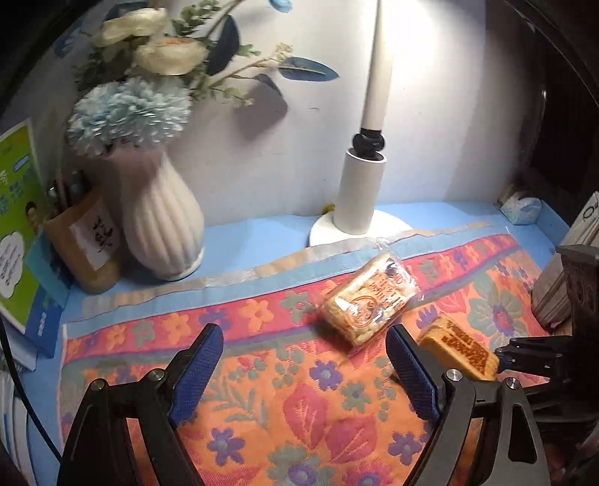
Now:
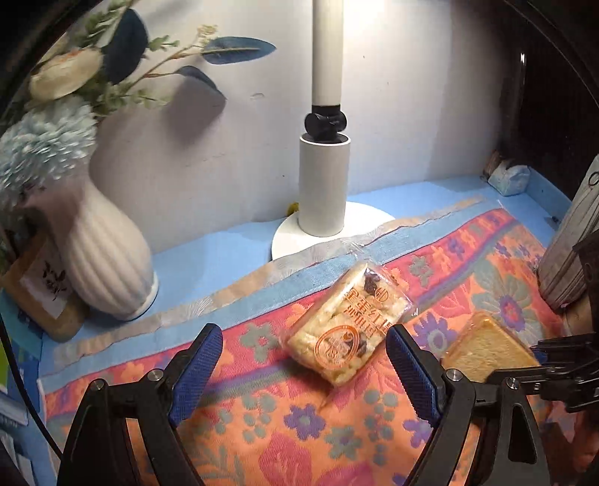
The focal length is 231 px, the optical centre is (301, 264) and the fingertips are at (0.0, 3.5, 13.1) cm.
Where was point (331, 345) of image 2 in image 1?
[357, 309]
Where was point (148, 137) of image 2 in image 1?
[215, 127]
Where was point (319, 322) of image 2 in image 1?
[350, 291]
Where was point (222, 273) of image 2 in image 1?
[262, 252]
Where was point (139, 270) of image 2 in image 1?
[195, 238]
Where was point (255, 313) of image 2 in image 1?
[295, 283]
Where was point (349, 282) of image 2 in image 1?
[375, 265]
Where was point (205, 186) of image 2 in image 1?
[258, 178]
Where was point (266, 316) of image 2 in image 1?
[305, 286]
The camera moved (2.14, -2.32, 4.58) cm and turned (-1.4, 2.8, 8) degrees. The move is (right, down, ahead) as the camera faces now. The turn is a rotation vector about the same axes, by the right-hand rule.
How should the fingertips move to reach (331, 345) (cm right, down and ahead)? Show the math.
Same point in image 1: (357, 309)
Lens distortion: small
With the camera's turn undone = (357, 309) rotated by (1.4, -2.8, -8) degrees = (350, 295)
Disparity in y = 295 - 345 = -50 px
Pixels from centre = 295 - 264 = 31 px
Depth = (focal length · move down - pixels from centre · move ahead) / disparity = (231 · (-2.32) - 31 · 4.58) / (-50) = (-535.92 - 141.98) / (-50) = -677.9 / (-50) = 13.6 cm
Right of the camera ≈ 1.9 cm
Down from the camera ≈ 5.0 cm
Offset = (right, down, depth) - fingertips = (1.9, 5.0, 13.6) - (0.0, 3.5, 13.1) = (1.9, 1.5, 0.5) cm
Would closing now pinch that exact spot? maybe
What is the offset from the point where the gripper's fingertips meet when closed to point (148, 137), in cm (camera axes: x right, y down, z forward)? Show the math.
Same point in image 1: (215, 127)
Lens distortion: too large to triangulate
Depth by eye ≈ 16.3 cm
Right of the camera ≈ -15.0 cm
Down from the camera ≈ -12.5 cm
Offset = (right, down, depth) - fingertips = (-15.0, -12.5, 16.3) - (0.0, 3.5, 13.1) = (-15.0, -16.0, 3.2) cm
Would closing now pinch that exact spot? no
